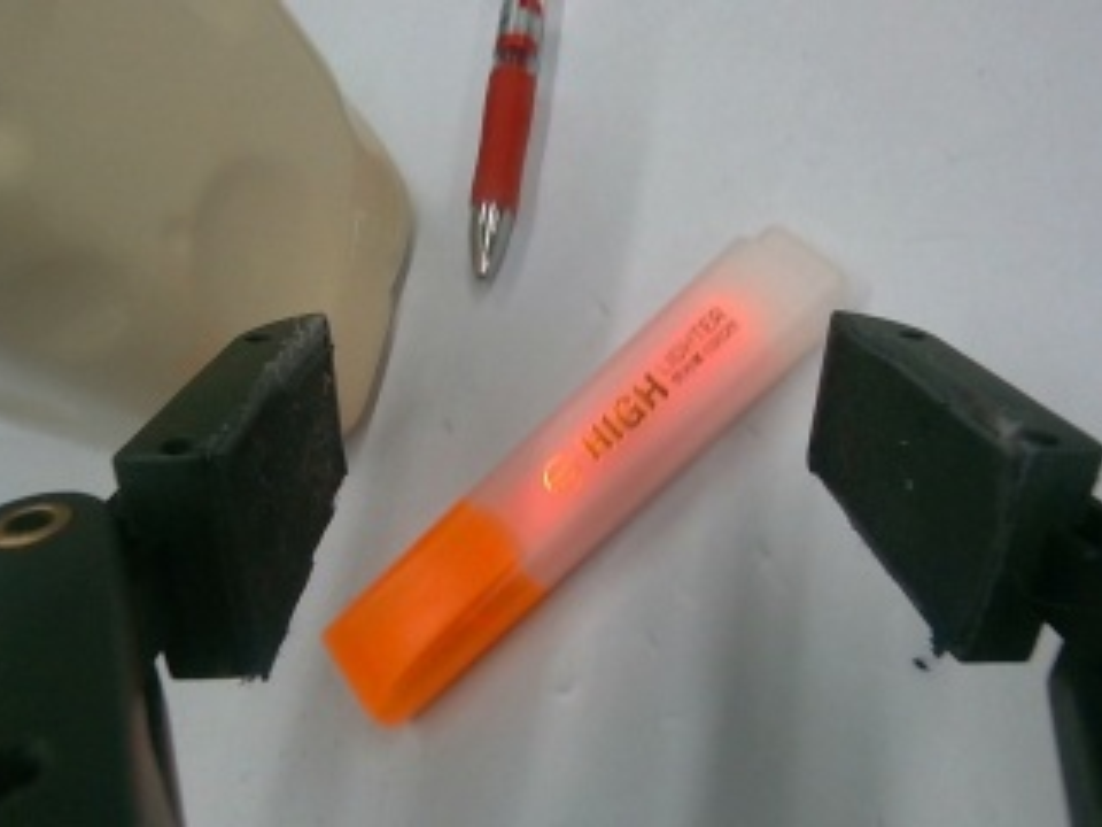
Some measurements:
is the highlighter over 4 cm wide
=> Nope
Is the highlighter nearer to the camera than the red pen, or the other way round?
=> The highlighter
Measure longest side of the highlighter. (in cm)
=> ~11.8 cm
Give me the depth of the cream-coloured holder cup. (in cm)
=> ~10.0 cm
